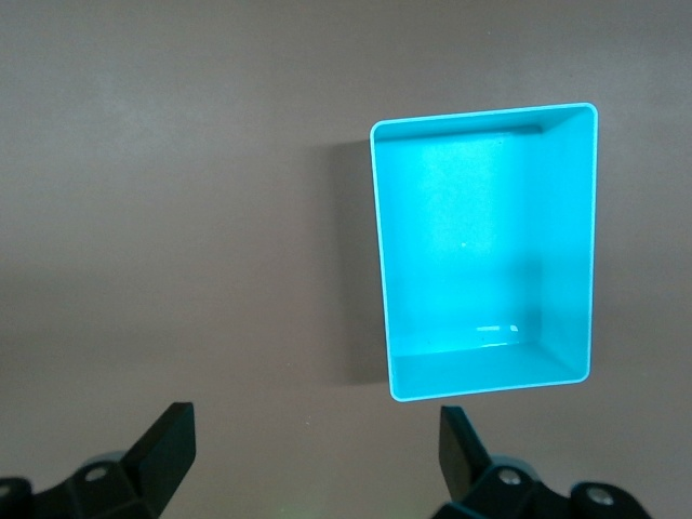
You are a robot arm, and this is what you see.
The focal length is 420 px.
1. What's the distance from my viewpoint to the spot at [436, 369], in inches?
approximately 21.5 in
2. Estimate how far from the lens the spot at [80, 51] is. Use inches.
approximately 19.6 in
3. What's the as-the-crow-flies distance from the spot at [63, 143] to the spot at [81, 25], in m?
approximately 0.141 m
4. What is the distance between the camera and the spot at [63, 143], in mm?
approximately 519 mm
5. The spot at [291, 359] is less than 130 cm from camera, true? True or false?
true
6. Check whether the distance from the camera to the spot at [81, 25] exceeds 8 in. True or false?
true
